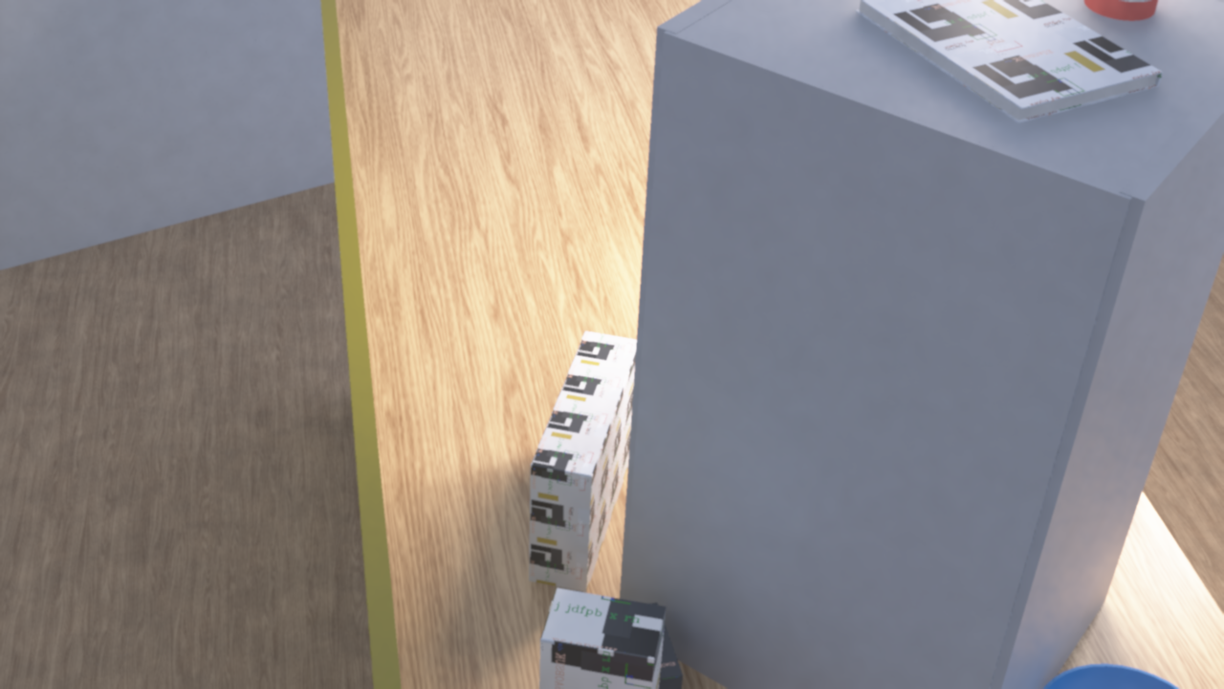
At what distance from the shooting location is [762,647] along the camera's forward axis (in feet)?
4.464

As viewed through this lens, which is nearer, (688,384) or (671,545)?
(688,384)

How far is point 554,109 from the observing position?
2.269 meters

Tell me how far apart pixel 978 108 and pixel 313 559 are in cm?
193.1

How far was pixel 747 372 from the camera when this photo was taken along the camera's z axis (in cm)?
121.0

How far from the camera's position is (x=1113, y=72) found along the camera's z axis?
3.455ft

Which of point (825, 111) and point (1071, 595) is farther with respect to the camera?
point (1071, 595)

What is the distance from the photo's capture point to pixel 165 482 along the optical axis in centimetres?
285.7

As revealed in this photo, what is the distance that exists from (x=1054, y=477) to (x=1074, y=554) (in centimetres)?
19.6

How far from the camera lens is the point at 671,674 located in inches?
52.69

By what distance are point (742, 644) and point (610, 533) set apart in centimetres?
24.2

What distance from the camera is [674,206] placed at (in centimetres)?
117.2

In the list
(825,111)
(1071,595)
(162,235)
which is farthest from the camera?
(162,235)

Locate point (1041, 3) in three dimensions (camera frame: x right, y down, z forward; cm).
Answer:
(31.5, -25.0, 113.7)

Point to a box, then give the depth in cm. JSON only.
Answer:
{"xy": [581, 463], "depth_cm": 142.7}

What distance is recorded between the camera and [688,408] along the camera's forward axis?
1.270 metres

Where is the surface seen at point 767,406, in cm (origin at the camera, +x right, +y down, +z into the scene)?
(12.2, 4.8, 121.4)

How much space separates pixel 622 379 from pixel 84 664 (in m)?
1.394
